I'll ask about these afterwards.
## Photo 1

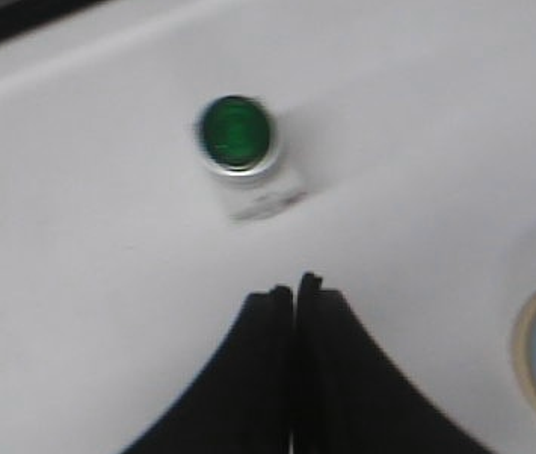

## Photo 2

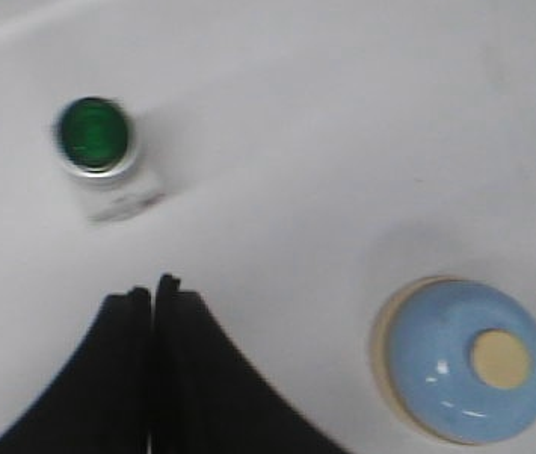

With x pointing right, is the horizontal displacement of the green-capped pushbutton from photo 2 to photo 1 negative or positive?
positive
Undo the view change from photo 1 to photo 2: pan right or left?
left
